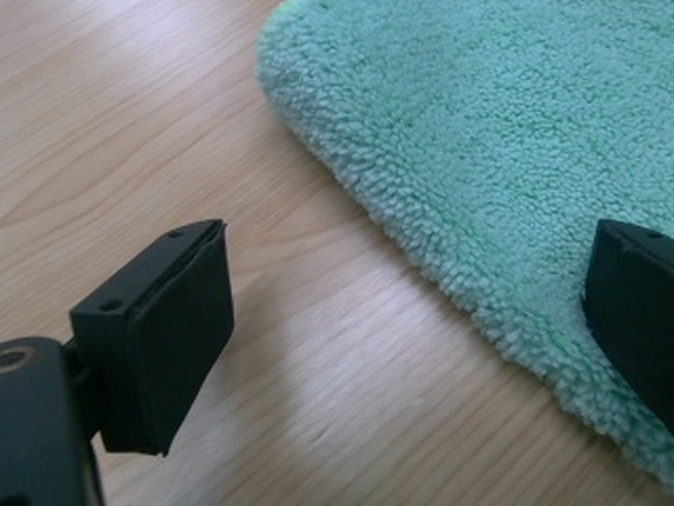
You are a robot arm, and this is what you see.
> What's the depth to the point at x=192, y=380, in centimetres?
7.8 cm.
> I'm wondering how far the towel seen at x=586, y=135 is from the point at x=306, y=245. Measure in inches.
2.9 in.
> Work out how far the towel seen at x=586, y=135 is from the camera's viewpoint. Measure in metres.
0.104 m.
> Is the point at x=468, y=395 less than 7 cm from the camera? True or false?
False.
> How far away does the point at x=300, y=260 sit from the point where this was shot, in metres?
0.114 m.
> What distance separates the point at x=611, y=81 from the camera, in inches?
4.5 in.
